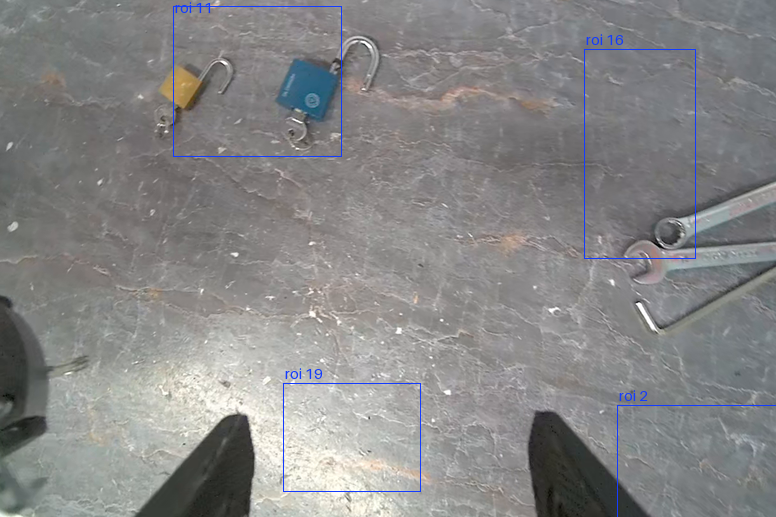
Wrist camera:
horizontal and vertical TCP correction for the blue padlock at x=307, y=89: Left by 5.9 cm, then up by 1.4 cm
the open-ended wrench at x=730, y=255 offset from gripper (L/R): Right by 24.9 cm
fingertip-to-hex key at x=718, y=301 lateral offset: Right by 23.8 cm
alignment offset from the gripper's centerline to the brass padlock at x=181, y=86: Left by 15.7 cm, then up by 1.4 cm
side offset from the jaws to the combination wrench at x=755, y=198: Right by 27.0 cm
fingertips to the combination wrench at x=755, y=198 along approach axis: 21.7 cm
